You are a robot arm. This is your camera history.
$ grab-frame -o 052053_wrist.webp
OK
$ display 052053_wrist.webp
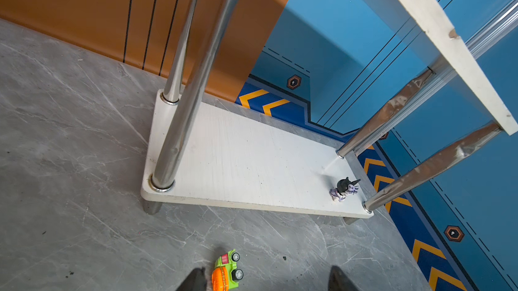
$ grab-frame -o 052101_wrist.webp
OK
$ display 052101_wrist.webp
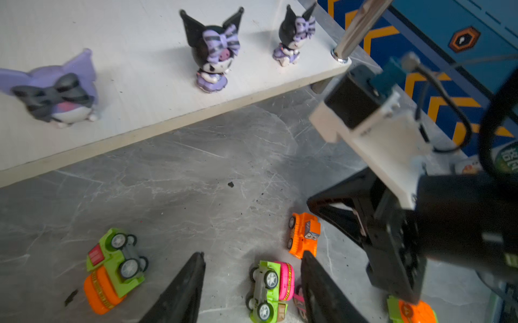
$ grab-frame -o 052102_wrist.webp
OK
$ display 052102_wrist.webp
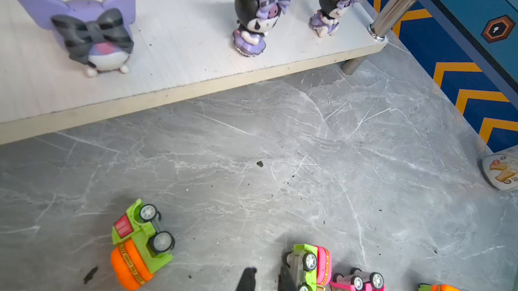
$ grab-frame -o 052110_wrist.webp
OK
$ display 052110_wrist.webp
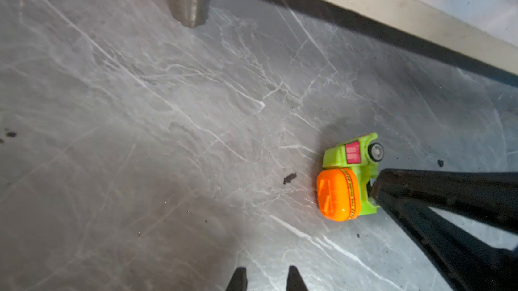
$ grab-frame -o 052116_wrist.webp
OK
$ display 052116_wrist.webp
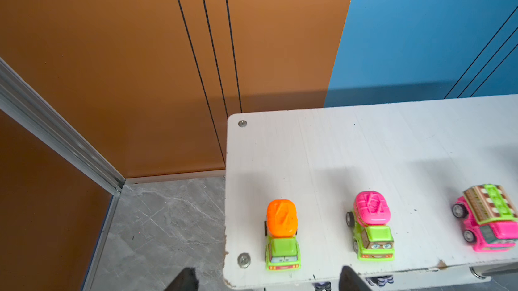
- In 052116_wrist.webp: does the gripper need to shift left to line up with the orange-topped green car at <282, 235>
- No
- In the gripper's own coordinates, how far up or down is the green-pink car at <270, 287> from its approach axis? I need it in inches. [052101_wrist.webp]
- 3.1 inches down
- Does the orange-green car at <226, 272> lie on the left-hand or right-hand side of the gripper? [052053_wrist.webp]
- Left
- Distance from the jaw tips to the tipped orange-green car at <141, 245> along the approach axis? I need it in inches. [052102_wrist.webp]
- 1.6 inches
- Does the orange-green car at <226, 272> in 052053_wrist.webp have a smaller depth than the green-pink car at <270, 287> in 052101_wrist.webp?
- No
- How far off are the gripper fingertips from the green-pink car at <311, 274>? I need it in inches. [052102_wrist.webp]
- 3.8 inches
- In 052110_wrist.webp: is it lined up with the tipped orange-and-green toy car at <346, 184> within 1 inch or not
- No
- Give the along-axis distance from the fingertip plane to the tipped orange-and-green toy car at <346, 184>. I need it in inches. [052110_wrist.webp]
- 1.6 inches
